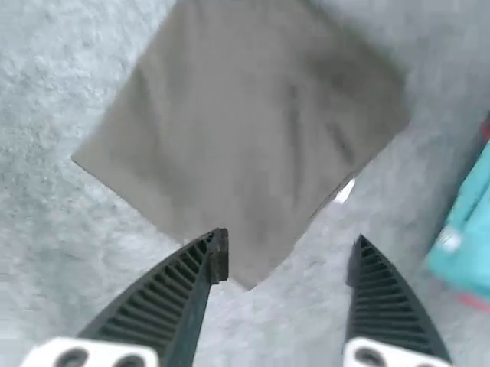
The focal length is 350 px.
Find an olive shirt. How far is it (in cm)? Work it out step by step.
Location: (245, 130)
Endpoints: (144, 51), (341, 188)
Span in the image = √((341 − 144)² + (188 − 51)²) = 240 px
Actual span ≈ 16.4 cm
Depth = focal length × actual span / span in the image = 350 × 16.4 / 240 = 23.9 cm
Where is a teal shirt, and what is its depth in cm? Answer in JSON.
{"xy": [468, 222], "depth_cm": 20.8}
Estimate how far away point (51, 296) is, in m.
0.293
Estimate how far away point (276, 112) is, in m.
0.232
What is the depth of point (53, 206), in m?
0.278
